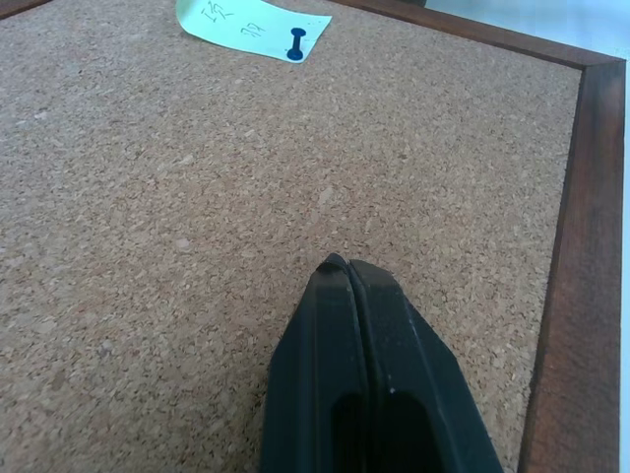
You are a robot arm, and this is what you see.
I want the one farther from the camera, the spot at (x=555, y=325) or the spot at (x=338, y=84). Reply in plain English.
Answer: Farther: the spot at (x=338, y=84)
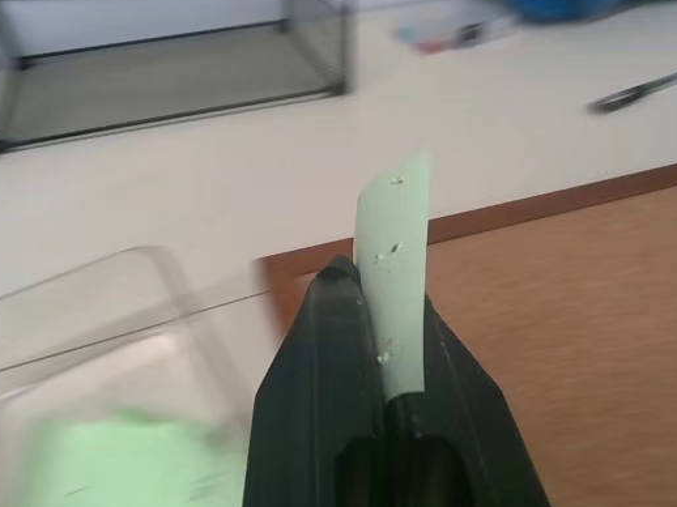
I want the one farther from the camera, the green note at (x=394, y=264) or the spot at (x=152, y=126). Reply in plain English.
Answer: Farther: the spot at (x=152, y=126)
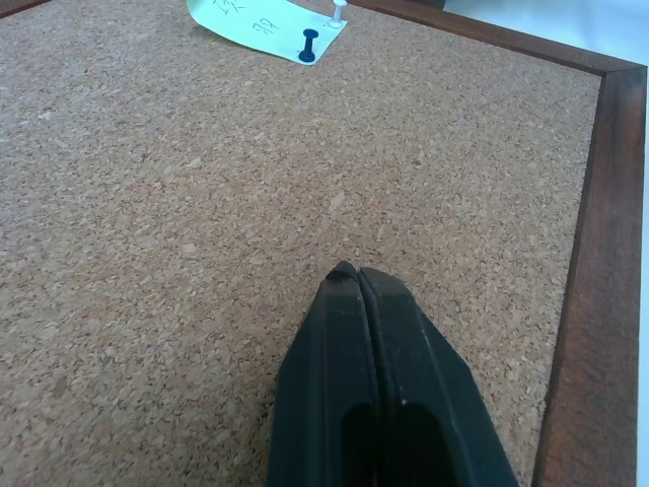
I want the one farther from the camera, the spot at (x=597, y=240) or the dark pushpin at (x=308, y=45). Reply in plain English.
Answer: Farther: the dark pushpin at (x=308, y=45)
